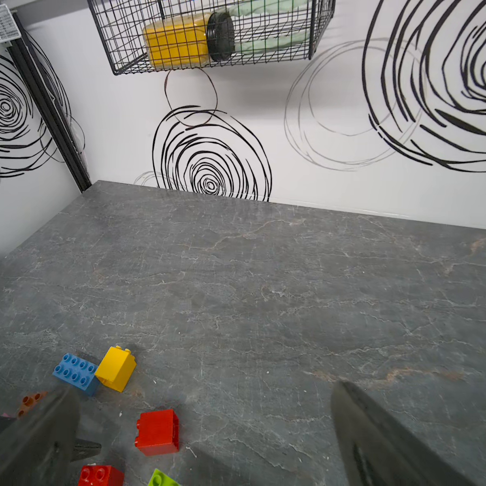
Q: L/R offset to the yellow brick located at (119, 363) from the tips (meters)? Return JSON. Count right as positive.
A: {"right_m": -0.115}
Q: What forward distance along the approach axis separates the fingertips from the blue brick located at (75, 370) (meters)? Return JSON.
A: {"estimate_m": 0.198}
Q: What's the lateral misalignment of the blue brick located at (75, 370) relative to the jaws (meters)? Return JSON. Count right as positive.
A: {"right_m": -0.180}
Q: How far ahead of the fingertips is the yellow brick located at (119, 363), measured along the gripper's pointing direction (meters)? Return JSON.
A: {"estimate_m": 0.192}
